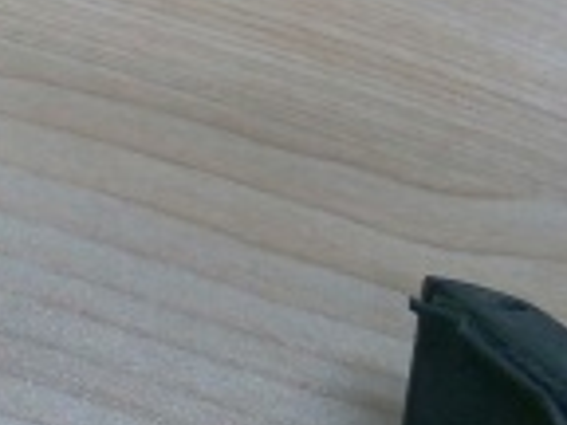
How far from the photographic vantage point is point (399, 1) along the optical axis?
0.159 metres

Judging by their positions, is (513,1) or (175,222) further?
(513,1)

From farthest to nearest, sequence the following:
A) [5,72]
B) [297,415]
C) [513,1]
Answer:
[513,1] → [5,72] → [297,415]

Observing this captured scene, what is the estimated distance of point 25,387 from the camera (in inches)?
4.17

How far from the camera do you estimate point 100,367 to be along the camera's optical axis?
4.32 inches

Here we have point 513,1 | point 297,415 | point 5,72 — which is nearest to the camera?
point 297,415

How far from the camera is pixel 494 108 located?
0.486 ft

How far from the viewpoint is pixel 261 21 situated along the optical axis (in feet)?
0.495

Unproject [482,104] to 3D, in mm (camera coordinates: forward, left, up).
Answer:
(148, -30, 17)

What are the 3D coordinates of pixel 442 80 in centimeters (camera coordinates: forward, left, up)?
(15.0, -2.4, 2.1)

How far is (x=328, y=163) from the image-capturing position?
0.446 feet

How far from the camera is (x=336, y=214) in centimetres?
13.1

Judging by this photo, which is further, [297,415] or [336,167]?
[336,167]

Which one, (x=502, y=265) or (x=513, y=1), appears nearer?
(x=502, y=265)

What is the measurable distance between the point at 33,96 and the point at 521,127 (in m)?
0.077

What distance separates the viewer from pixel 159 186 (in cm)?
12.8

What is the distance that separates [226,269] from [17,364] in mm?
32

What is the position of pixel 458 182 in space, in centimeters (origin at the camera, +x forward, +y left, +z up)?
(13.8, -2.5, 0.4)

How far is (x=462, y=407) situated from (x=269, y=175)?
5.6 centimetres

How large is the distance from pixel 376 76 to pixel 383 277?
0.124 feet

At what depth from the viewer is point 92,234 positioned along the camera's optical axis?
0.398ft
